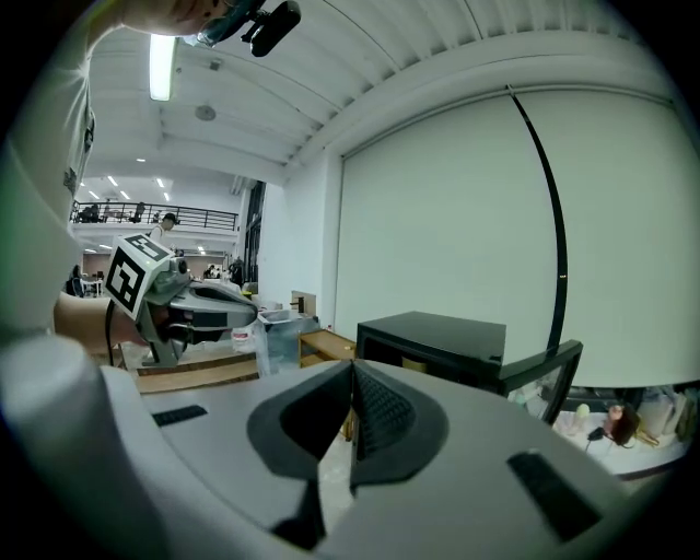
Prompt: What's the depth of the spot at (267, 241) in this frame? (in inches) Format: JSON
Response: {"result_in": 115.5}

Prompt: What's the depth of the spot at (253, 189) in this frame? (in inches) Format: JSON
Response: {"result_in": 221.7}

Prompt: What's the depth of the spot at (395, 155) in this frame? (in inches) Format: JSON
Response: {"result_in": 49.4}

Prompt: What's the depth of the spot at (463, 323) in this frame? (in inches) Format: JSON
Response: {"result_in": 20.6}

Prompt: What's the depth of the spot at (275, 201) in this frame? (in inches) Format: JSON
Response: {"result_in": 107.5}

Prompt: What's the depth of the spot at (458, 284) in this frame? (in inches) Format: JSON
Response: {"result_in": 37.8}

